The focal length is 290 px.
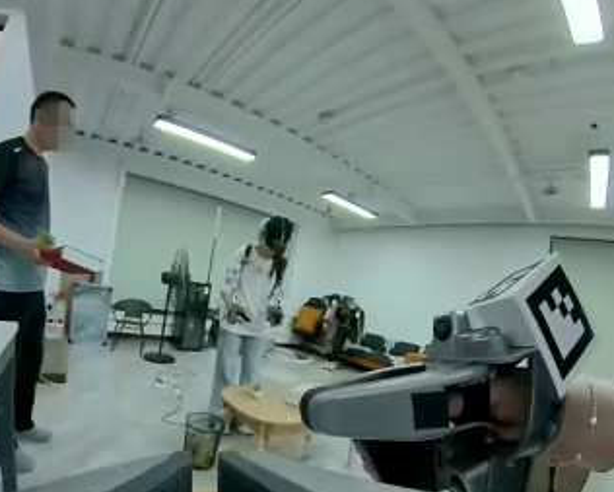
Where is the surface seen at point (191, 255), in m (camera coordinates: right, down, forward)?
(-1.833, 0.116, 4.522)

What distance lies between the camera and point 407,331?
4.991 meters

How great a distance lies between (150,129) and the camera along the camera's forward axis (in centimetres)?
338.8

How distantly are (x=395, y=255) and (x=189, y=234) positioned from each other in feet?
11.920

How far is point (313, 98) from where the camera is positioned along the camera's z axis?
286.6 cm

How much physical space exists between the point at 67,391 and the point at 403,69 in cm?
366.3

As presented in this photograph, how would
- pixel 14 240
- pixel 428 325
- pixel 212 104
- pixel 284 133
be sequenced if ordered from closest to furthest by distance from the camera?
1. pixel 14 240
2. pixel 212 104
3. pixel 284 133
4. pixel 428 325

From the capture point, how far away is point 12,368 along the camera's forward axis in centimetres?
62.4

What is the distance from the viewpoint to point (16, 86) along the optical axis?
8.665 ft

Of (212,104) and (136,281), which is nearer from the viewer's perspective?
(212,104)

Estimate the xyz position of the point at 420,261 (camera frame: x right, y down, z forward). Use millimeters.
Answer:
(1945, 222, 5255)

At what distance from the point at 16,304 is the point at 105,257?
314.5cm

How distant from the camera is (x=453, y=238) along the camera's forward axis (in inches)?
197.64

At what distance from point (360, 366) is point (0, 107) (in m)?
6.838

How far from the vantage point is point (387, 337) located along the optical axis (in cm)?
515.6

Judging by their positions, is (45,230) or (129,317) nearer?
(45,230)

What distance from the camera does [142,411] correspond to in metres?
1.675

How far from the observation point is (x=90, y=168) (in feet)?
11.276

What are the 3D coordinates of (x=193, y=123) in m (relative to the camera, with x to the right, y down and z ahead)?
(-1.234, -1.493, 3.264)

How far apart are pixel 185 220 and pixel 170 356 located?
225.9 centimetres

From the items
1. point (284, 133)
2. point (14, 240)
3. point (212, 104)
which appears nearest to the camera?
point (14, 240)

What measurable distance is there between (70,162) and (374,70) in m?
3.808

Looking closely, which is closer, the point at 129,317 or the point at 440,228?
the point at 129,317
